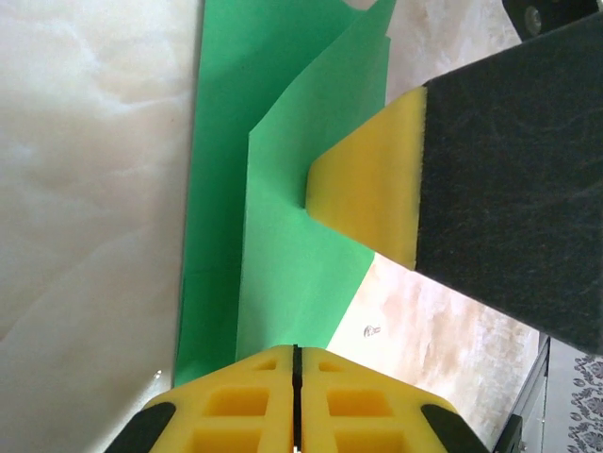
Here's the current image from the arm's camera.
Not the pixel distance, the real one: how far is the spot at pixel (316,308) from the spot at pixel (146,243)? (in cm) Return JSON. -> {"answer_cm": 6.7}
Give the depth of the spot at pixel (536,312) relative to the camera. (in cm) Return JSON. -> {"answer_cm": 6.2}
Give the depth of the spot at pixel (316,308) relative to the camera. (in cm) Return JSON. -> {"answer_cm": 13.3}
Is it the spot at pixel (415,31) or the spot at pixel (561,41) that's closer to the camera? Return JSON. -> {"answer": "spot at pixel (561,41)"}
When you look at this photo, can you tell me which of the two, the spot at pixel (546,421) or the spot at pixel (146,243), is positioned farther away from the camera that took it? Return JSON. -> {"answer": "spot at pixel (546,421)"}
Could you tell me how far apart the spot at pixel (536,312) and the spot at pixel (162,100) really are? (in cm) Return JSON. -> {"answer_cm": 9.0}
